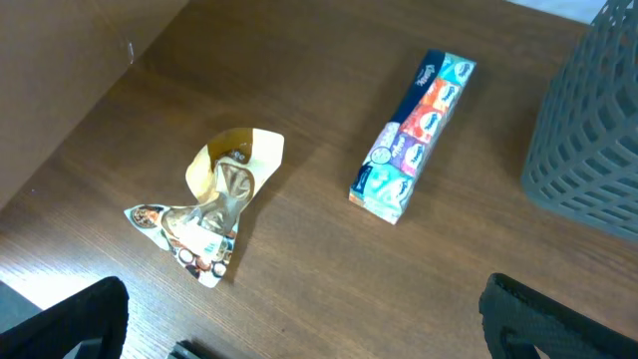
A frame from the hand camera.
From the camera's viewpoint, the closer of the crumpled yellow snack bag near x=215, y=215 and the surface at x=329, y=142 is the crumpled yellow snack bag near x=215, y=215.
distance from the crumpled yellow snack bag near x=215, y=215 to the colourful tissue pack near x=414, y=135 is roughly 28cm
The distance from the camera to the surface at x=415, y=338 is 39cm.
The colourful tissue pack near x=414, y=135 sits 43cm from the camera.
